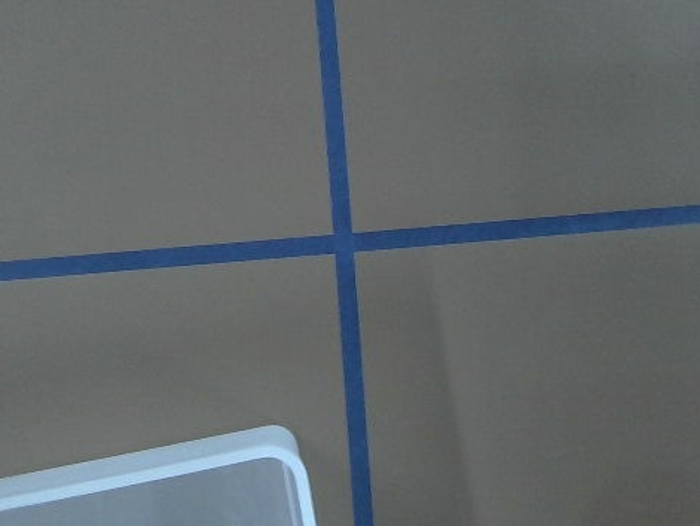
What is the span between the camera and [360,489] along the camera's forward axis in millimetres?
333

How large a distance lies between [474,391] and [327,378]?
7.3cm

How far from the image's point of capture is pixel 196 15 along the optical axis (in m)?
0.35

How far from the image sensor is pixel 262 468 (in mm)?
330

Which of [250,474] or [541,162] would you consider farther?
[541,162]

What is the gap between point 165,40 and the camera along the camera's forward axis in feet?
1.14

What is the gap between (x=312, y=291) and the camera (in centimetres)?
34.1

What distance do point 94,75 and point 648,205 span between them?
11.27 inches

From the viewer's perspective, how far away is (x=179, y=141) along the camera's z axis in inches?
13.55

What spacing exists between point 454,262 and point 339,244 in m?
0.06

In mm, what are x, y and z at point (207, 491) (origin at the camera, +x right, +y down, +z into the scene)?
(-69, 110, 328)

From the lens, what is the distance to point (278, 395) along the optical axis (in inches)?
13.20

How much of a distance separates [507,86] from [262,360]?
18.5 centimetres

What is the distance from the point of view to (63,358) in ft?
1.09

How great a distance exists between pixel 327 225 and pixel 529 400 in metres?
0.13

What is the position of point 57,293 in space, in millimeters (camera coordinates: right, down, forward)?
(-143, 15, 334)

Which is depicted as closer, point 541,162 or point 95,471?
point 95,471

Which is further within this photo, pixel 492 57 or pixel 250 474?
pixel 492 57

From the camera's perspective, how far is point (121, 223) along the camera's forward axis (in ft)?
1.11

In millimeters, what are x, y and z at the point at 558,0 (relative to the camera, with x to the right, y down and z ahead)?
(107, -135, 361)

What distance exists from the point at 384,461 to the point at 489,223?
129mm
